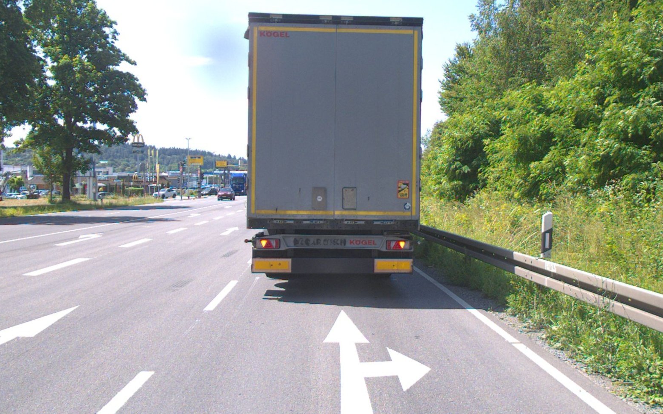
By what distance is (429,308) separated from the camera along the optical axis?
9509 mm

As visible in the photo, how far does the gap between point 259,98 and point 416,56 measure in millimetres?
2373

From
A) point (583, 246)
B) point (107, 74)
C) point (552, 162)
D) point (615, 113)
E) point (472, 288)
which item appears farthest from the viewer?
point (107, 74)

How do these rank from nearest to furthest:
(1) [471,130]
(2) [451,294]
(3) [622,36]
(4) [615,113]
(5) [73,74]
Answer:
(2) [451,294], (4) [615,113], (3) [622,36], (1) [471,130], (5) [73,74]

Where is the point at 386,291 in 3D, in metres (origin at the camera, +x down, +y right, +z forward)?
(1.24, 0.85, 10.66)

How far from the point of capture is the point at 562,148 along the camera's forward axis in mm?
21276

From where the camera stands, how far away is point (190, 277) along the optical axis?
1242 centimetres

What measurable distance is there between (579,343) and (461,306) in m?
2.81

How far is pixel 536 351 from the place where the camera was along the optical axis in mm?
6913

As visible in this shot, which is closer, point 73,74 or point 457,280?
point 457,280

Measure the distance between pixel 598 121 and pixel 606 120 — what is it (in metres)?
1.51

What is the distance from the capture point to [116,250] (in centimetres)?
1727

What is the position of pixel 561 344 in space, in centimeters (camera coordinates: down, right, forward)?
(138, 242, 723)

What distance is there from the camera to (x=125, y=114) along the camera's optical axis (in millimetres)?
56202

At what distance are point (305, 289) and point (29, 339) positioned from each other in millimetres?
4731

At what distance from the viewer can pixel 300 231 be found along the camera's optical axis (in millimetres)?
12880

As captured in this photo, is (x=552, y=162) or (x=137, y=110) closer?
(x=552, y=162)

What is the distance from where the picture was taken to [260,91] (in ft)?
32.8

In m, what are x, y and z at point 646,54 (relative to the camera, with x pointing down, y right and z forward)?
(-3.48, 7.53, 16.27)

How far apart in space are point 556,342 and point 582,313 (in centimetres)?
41

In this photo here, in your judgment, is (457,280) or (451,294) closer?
(451,294)

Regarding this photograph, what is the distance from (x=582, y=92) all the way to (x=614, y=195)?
9.36ft

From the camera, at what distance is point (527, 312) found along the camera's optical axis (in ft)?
29.7
